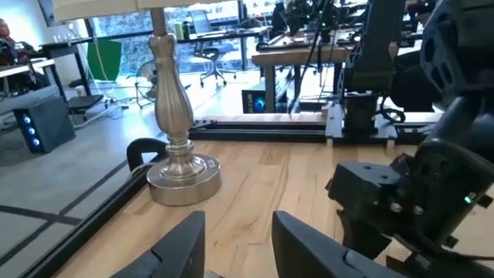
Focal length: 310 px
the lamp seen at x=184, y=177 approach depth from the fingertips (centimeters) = 36.0
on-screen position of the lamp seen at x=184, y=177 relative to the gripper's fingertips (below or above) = above
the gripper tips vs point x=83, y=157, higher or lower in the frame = lower
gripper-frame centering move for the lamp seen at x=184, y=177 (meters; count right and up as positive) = -0.056, -0.119
